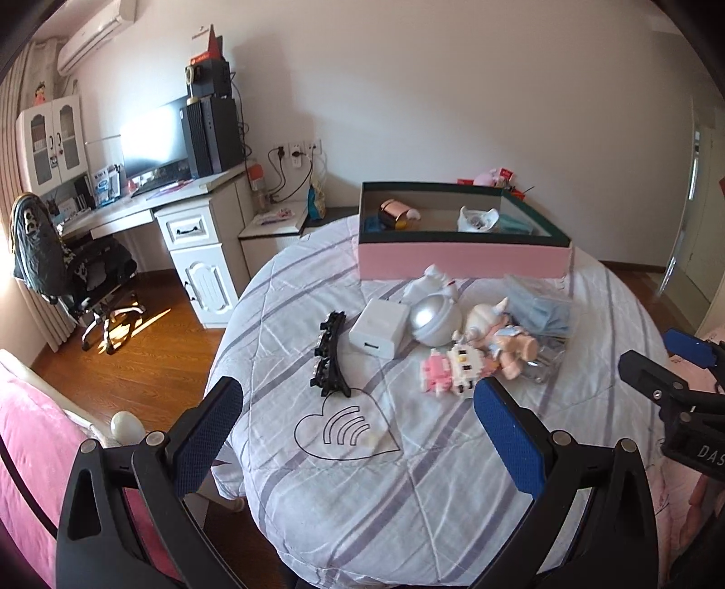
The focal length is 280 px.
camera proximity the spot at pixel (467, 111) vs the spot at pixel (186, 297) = the spot at pixel (467, 111)
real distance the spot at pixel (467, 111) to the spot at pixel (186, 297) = 1971 millimeters
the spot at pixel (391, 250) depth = 300 millimeters
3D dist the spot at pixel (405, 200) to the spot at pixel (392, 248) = 232 millimeters
